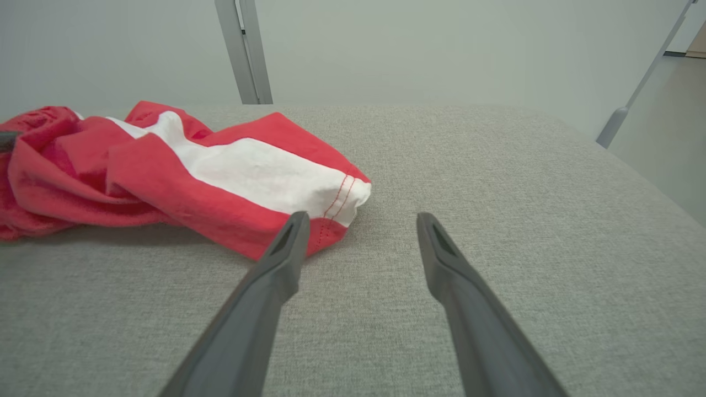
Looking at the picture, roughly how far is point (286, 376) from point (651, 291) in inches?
8.79

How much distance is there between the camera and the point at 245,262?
0.171 m

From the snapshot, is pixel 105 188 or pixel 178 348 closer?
pixel 178 348

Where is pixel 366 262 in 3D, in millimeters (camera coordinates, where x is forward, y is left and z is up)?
(173, -9, -41)

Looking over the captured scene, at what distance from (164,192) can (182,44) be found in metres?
0.603

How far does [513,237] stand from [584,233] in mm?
58

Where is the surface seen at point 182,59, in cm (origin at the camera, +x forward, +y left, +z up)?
(59.0, 37.7, 30.7)

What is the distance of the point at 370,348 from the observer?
13.8 cm

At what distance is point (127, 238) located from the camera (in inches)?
7.19

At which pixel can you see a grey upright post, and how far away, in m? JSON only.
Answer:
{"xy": [242, 49], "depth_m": 0.590}

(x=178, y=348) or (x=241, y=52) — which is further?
(x=241, y=52)

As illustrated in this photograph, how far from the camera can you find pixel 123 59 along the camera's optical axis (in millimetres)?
581

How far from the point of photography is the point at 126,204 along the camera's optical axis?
0.156 m

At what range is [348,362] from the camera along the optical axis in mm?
134

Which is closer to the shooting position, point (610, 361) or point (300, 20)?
point (610, 361)

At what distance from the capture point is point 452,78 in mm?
656

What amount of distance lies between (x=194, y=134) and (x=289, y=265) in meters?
0.169

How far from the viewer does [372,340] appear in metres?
0.141
